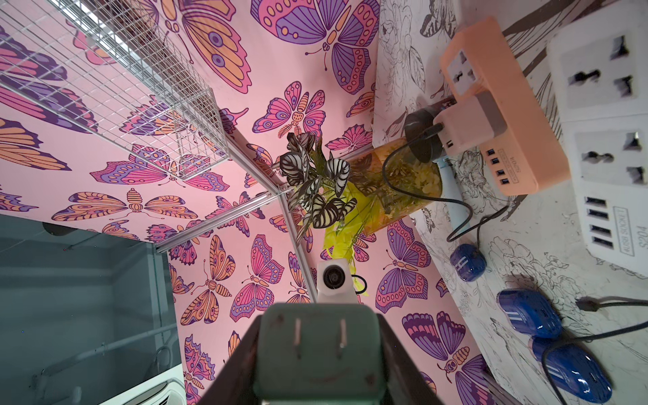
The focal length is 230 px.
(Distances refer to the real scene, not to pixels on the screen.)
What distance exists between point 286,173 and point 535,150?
0.33 meters

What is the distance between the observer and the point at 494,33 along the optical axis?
207mm

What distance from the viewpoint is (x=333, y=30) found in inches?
17.46

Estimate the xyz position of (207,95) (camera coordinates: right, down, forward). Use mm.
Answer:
(-197, -171, 405)

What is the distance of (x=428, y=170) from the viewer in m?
0.43

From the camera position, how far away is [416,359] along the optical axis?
0.07m

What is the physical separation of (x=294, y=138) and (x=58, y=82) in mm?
380

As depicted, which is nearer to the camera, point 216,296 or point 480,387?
point 480,387

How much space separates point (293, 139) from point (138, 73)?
0.25 metres

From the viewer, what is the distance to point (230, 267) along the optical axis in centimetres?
89.8

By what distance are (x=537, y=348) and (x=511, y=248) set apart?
0.389 ft

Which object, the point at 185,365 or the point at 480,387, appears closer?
the point at 480,387

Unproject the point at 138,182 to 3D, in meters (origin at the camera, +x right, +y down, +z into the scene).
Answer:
(-0.488, -0.040, 0.617)

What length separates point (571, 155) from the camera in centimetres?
16.3

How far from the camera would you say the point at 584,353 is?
0.839 feet

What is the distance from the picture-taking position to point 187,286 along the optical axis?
0.91 m

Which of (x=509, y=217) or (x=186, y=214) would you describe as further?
(x=186, y=214)

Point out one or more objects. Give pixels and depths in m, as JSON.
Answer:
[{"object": "orange power strip", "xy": [505, 104], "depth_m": 0.204}, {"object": "pale green USB adapter", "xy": [319, 357], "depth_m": 0.073}, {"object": "pink adapter", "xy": [470, 118], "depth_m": 0.206}]
